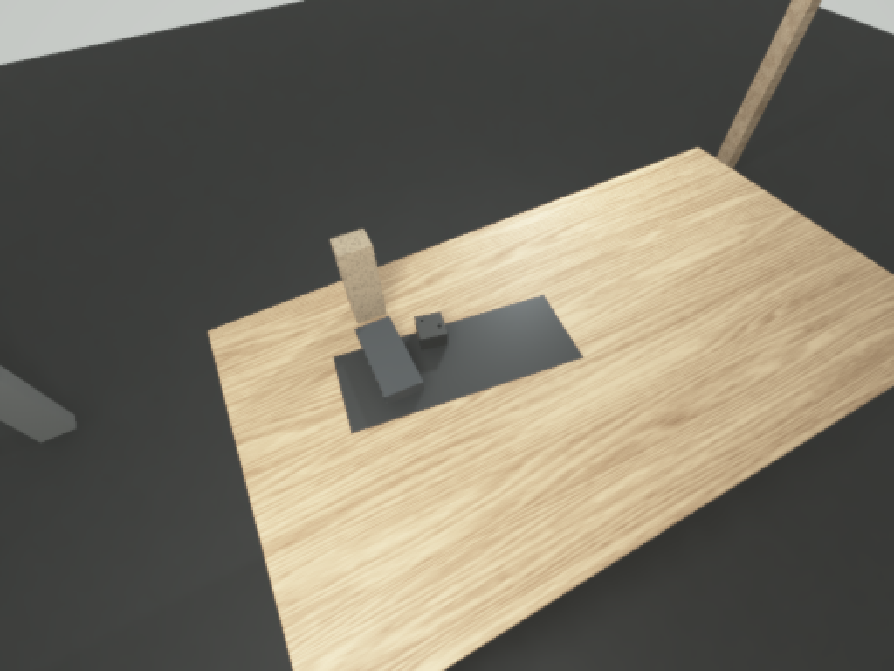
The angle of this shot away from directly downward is 36 degrees.
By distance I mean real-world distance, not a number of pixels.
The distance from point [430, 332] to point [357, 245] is 0.248 m.
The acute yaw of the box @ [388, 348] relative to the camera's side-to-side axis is 65 degrees.
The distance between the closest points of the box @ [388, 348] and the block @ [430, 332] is 0.035 m.
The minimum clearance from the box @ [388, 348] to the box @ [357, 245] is 0.036 m.
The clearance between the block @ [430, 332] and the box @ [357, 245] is 0.085 m.
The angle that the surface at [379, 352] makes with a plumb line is 90 degrees.
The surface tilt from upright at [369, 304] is 0 degrees.
